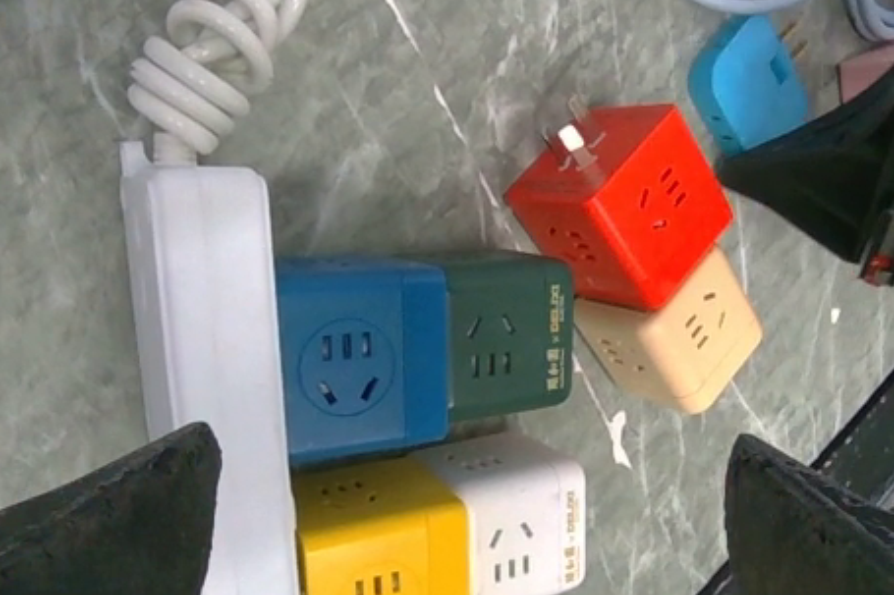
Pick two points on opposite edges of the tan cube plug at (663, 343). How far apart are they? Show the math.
True size ≈ 6.9 cm
Edge pixels: (608, 371), (747, 302)
Size in pixels = sqrt((747 - 608)^2 + (371 - 302)^2) = 155 px
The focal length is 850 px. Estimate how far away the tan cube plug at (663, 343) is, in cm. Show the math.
Depth = focal length * true size / size in pixels = 850 * 6.9 / 155 = 37.8 cm
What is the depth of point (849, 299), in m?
0.518
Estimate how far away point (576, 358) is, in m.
0.402
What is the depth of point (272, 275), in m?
0.231
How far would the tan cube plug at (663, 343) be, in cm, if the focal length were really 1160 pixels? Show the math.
Depth = focal length * true size / size in pixels = 1160 * 6.9 / 155 = 51.6 cm
